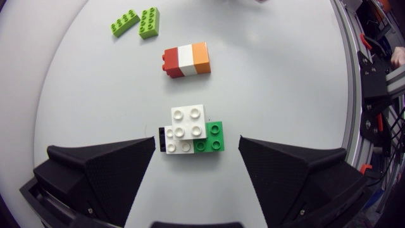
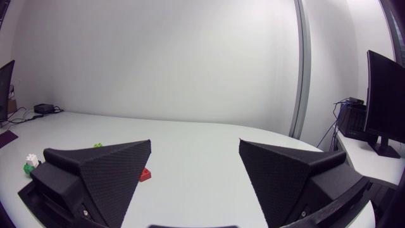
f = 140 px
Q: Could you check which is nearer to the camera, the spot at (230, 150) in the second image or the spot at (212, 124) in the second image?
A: spot at (230, 150) in the second image
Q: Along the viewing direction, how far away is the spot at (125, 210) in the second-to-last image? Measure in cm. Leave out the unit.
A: 6.1
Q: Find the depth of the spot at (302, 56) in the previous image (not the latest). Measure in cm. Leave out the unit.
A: 17.7
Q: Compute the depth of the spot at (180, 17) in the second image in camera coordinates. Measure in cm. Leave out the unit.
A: 67.8
